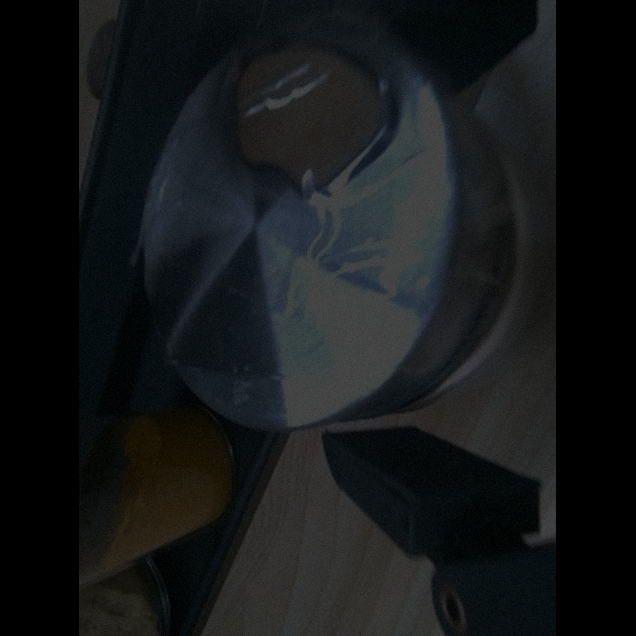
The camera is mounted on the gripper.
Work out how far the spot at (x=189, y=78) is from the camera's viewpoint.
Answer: 199 mm
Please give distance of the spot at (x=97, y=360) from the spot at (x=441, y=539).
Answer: 229 mm
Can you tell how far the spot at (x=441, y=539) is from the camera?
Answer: 62 mm
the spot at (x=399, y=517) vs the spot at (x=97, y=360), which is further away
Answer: the spot at (x=97, y=360)
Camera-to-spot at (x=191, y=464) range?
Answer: 161 mm
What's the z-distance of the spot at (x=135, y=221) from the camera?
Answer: 223 mm
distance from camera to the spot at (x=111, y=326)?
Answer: 234 mm
